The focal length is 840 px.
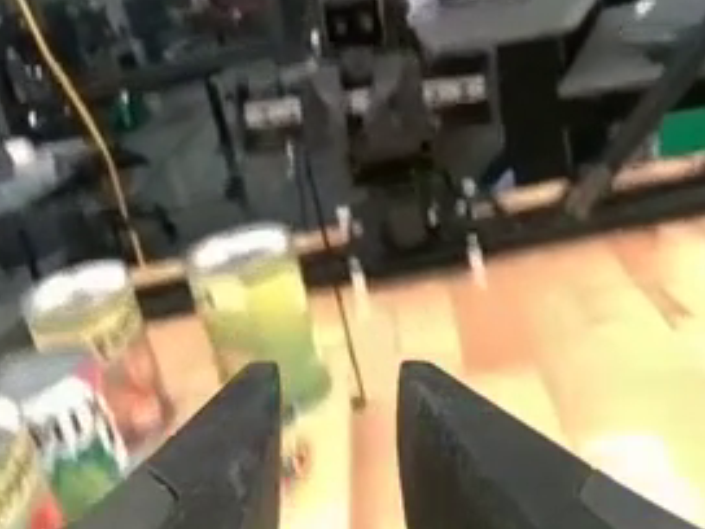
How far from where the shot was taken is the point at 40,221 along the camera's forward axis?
2.010 m

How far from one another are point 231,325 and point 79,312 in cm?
8.7

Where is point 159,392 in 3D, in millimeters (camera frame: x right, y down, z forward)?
(-118, 78, 503)

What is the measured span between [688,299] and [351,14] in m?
0.316

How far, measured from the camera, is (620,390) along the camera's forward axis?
1.755 feet

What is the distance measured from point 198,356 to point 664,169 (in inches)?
19.53

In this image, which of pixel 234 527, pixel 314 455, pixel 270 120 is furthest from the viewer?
pixel 270 120

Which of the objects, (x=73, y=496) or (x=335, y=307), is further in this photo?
(x=335, y=307)

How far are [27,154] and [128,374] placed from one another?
1.899m

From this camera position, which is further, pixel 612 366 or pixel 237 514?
pixel 612 366

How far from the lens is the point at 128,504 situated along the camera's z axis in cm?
6.7

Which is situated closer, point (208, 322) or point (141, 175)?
point (208, 322)

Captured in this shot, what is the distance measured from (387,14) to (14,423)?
0.398m

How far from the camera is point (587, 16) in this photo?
48.62 inches

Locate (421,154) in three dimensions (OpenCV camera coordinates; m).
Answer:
(0.058, -0.098, 0.754)

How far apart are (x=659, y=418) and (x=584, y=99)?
649mm

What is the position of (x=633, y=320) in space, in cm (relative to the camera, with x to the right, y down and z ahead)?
(19.4, 3.9, 61.4)

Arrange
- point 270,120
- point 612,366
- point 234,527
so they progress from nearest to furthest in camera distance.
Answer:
1. point 234,527
2. point 612,366
3. point 270,120

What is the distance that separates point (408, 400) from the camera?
99 mm

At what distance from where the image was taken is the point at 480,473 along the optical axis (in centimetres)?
7.6

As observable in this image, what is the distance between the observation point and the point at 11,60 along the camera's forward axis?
3.342m

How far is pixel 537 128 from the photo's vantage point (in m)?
1.118

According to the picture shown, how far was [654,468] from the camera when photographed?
1.508ft
